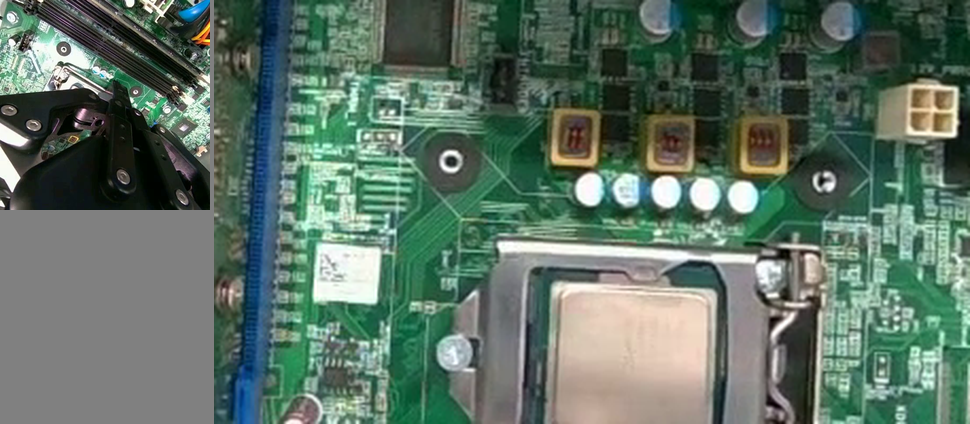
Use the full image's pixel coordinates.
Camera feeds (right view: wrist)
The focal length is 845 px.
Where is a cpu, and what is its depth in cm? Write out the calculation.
Position in the image: (633, 363)
Edge pixels: (550, 360), (714, 369)
Span in pixels = √((714 − 550)² + (369 − 360)²) = 164 px
True span ≈ 3.1 cm
Depth = focal length × true span / span in pixels = 845 × 3.1 / 164 = 16.0 cm
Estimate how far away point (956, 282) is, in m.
0.168
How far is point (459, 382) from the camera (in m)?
0.168
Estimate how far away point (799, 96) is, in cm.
17.0
